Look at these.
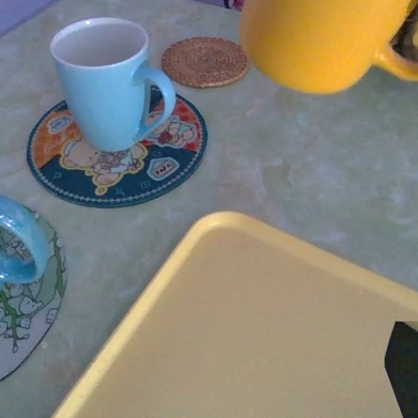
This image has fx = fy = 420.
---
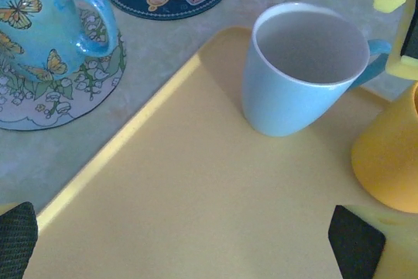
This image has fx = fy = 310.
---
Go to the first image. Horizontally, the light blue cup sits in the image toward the left.
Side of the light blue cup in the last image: right.
